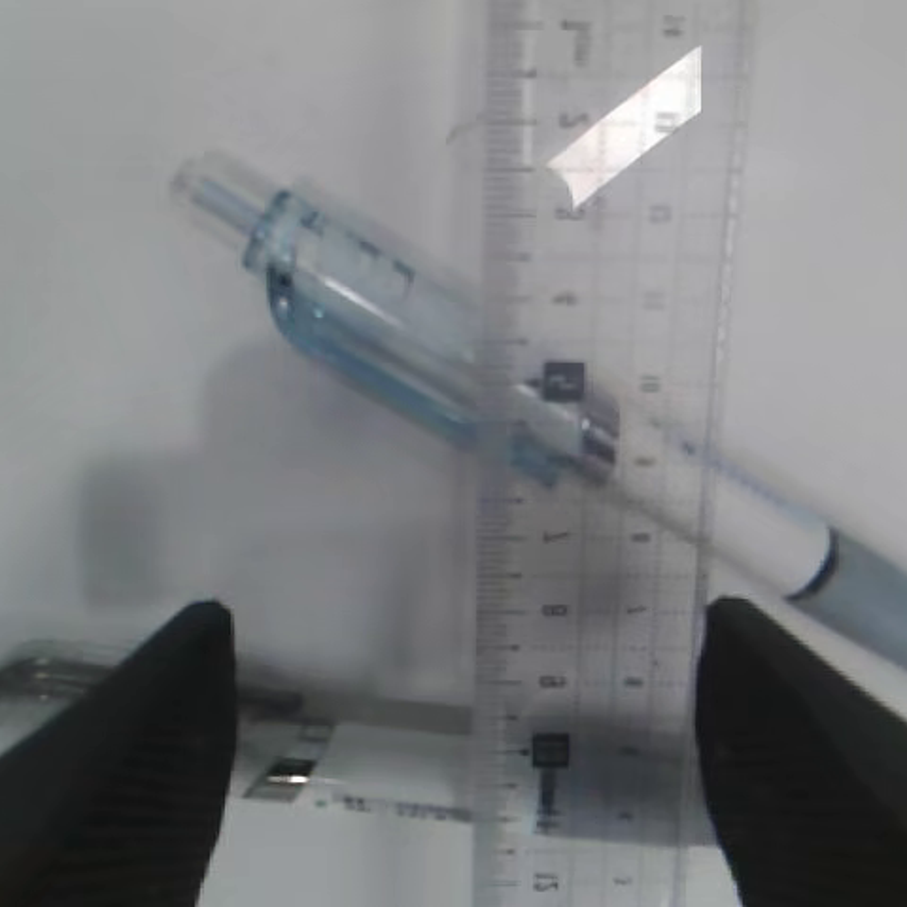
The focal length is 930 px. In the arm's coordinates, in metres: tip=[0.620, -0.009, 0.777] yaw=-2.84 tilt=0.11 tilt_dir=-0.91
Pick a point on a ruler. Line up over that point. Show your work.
Ruler: pixel (616, 341)
Where the gripper would land: (466, 627)
Gap right in the picture: about 0.018 m
Gap up in the picture: about 0.044 m
Picture right, in the arm's axes = (cos(yaw), sin(yaw)) = (cos(-2.84), sin(-2.84)) = (-0.955, -0.297)
Picture up, in the arm's axes = (-sin(yaw), cos(yaw)) = (0.297, -0.955)
Move = gap right * picture right + gap up * picture up = 0.018 * (-0.955, -0.297) + 0.044 * (0.297, -0.955) = (-0.004, -0.047) m
Target = tip + move = (0.620, -0.009) + (-0.004, -0.047) = (0.616, -0.056) m
Distance to move = sqrt((-0.004)^2 + (-0.047)^2) = 0.047 m
Lined up before moving (within 0.02 m)? 0.047 >= 0.02, so no
